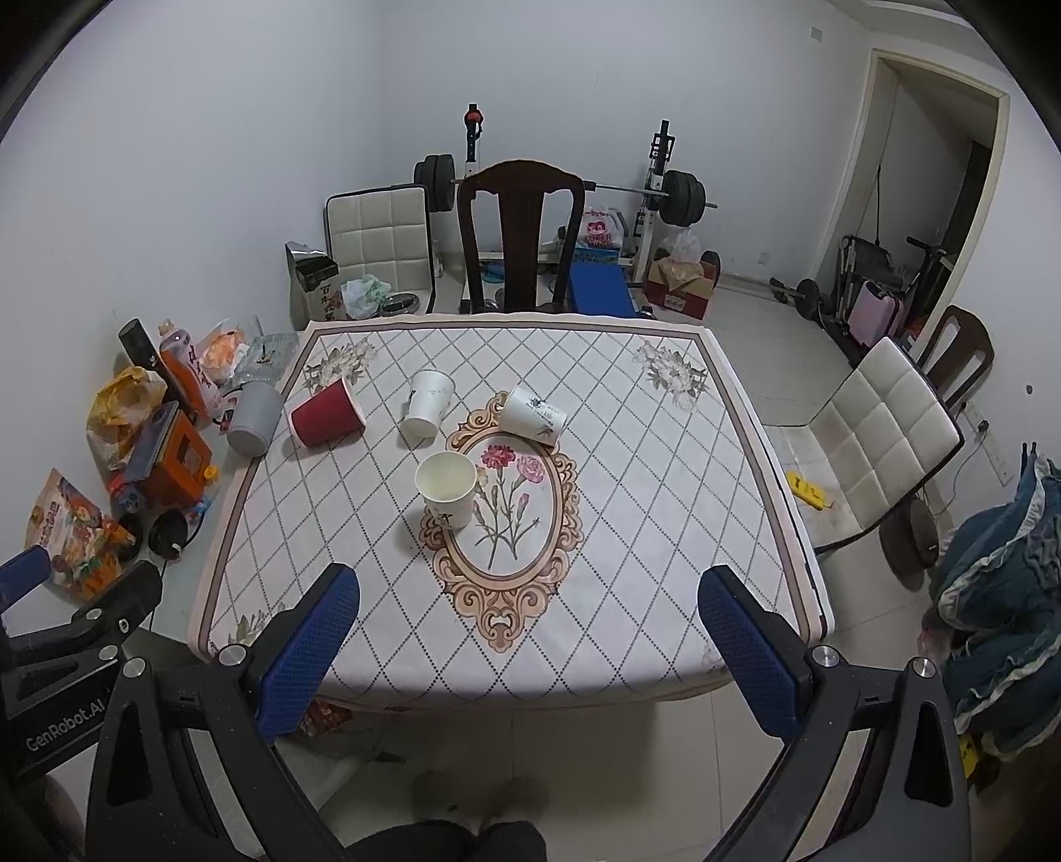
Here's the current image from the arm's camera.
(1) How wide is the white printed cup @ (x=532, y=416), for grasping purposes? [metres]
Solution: 0.065 m
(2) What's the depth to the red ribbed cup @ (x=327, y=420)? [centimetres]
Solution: 57.1 cm
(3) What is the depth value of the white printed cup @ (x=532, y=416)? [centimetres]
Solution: 59.0 cm
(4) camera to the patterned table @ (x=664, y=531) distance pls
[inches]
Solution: 21.3 in
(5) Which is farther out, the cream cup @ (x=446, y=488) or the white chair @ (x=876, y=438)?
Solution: the white chair
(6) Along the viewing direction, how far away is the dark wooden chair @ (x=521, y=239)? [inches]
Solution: 50.0 in
